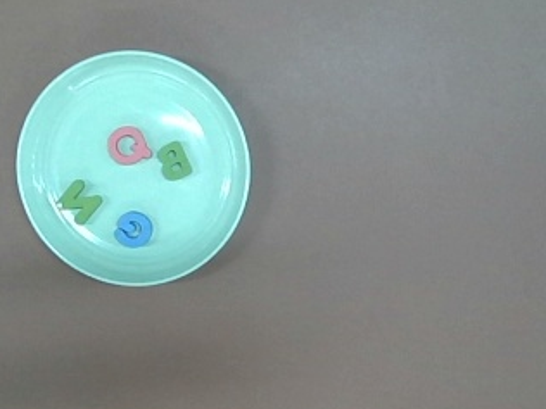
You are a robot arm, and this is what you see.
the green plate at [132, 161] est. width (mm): 197
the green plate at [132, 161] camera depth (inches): 23.1
